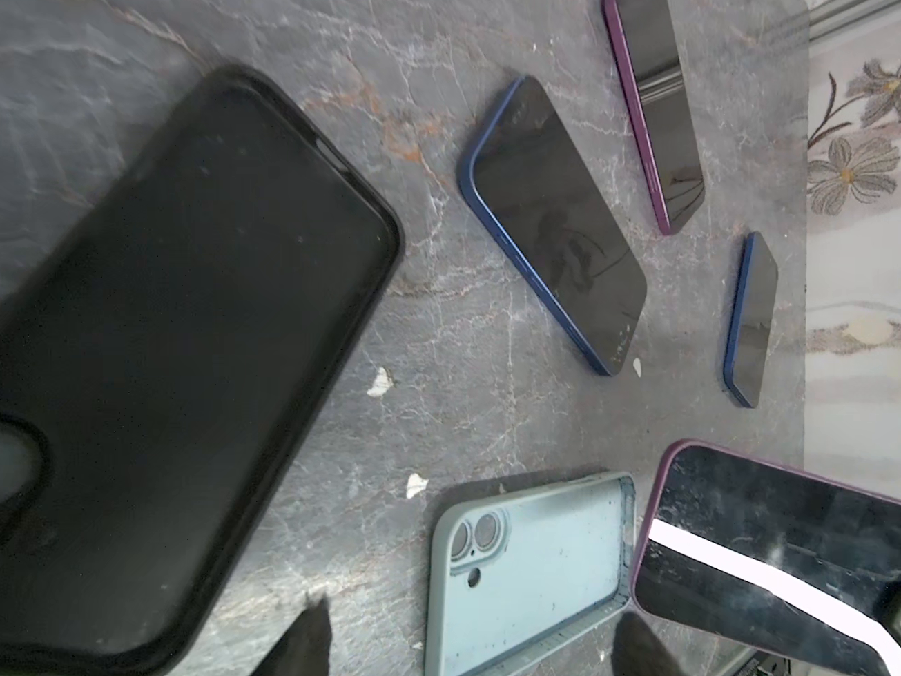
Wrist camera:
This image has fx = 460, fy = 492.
Q: First claim: the blue-edged phone @ (757, 280) is nearer the camera than the purple-edged phone @ (776, 556). Second claim: the purple-edged phone @ (776, 556) is nearer the camera than the blue-edged phone @ (757, 280). Which is true, the second claim or the first claim?
A: The second claim.
Q: A rope from the camera is just long enough to reach the blue-edged phone @ (757, 280). Would it reach the purple-edged phone @ (776, 556) too?
A: Yes.
Q: To bring the black case @ (85, 597) to the middle of the view, should the viewport pan right or left?
A: Left.
Q: Compared with the left side of the image, does the right side show less or more of the purple-edged phone @ (776, 556)?
A: More.
Q: If the purple-edged phone @ (776, 556) were pushed a little toward the right edge of the frame, would it get farther from the centre?
A: Yes.
